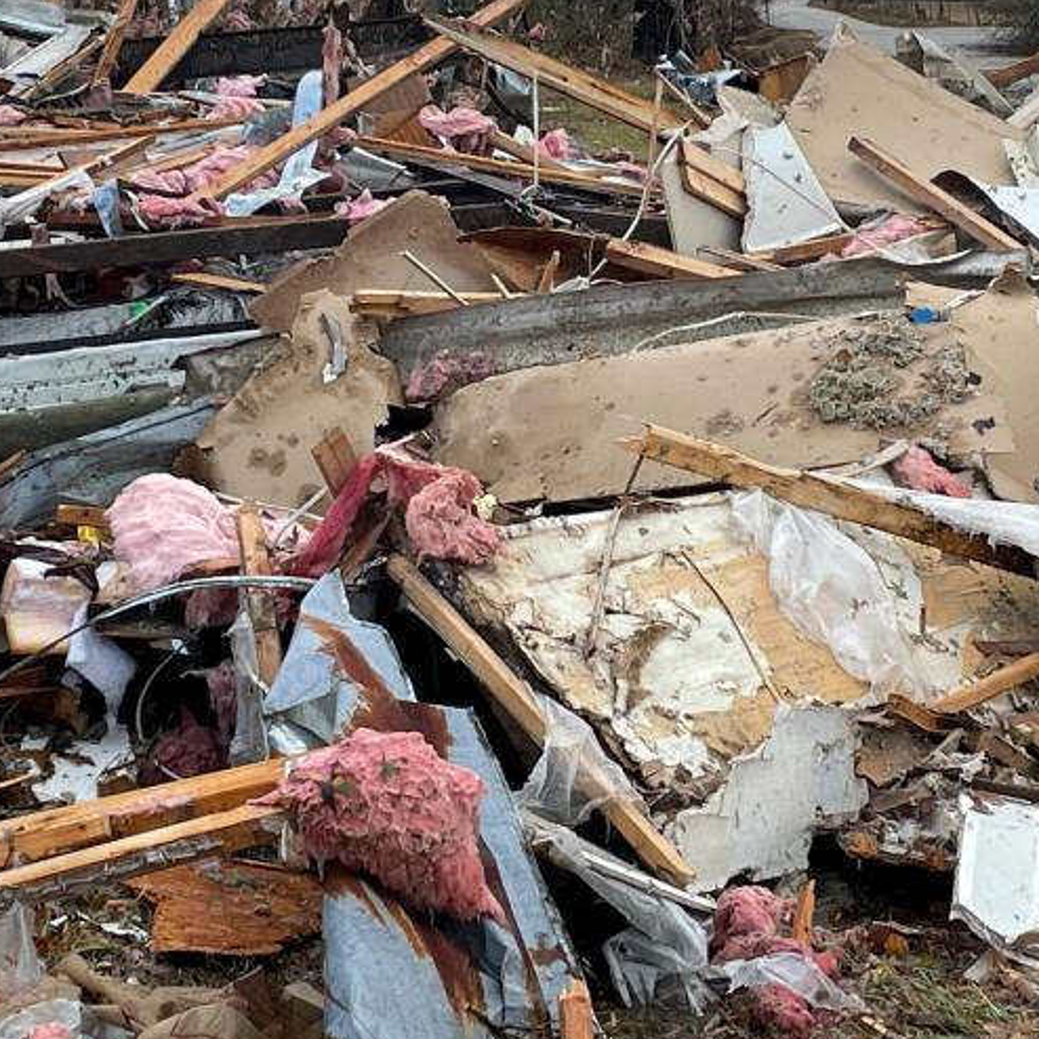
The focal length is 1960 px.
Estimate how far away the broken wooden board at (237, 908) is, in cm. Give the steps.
Opposite edges: (130, 882), (320, 888)
Actual size ≈ 38.1 cm
Apparent size = √((320 - 130)² + (888 - 882)²) = 190 px
Depth = focal length × actual size / apparent size = 1960 × 38.1 / 190 = 393.0 cm
